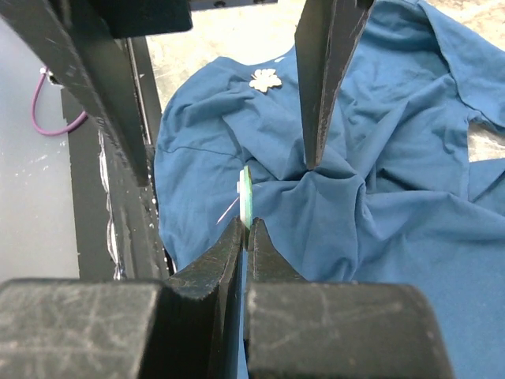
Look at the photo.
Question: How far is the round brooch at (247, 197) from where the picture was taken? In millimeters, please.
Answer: 141 mm.

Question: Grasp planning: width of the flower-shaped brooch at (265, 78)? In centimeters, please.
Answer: 4 cm.

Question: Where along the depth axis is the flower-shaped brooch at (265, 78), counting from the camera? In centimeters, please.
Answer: 43 cm.

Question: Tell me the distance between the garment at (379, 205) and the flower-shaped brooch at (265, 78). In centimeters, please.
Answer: 25 cm.

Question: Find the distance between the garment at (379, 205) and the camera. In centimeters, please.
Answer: 28 cm.

